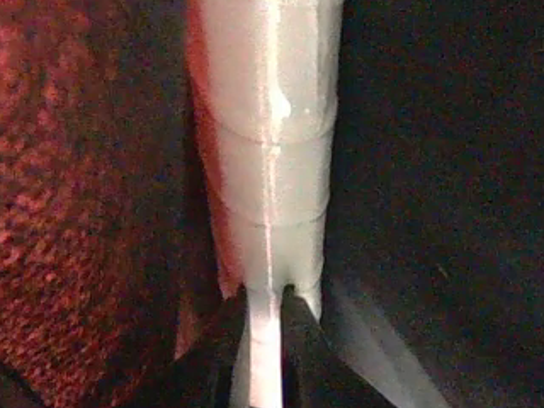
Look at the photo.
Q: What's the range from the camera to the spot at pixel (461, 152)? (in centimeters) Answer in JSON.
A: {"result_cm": 10.7}
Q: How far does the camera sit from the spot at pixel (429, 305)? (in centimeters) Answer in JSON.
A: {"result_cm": 14.1}
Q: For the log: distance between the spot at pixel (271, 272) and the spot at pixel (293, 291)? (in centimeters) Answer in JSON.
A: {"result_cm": 0.8}
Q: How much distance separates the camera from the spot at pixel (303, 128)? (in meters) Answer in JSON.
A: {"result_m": 0.120}
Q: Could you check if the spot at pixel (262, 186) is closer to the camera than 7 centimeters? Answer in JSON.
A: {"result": false}
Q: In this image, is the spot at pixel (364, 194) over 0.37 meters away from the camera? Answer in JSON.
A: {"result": false}
